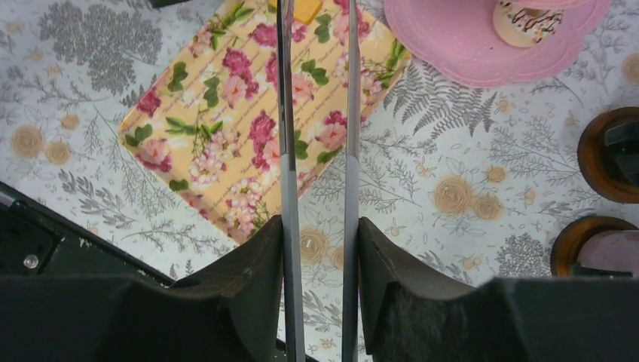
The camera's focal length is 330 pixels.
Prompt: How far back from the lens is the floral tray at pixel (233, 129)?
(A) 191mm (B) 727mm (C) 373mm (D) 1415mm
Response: (C)

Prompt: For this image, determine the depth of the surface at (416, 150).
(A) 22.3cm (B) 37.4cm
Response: (B)

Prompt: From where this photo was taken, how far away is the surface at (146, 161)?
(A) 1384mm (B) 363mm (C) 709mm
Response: (B)

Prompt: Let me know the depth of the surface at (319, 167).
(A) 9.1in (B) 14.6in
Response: (B)

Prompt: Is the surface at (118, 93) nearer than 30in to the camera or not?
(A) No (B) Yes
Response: (B)

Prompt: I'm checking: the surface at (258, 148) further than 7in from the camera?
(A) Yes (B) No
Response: (A)

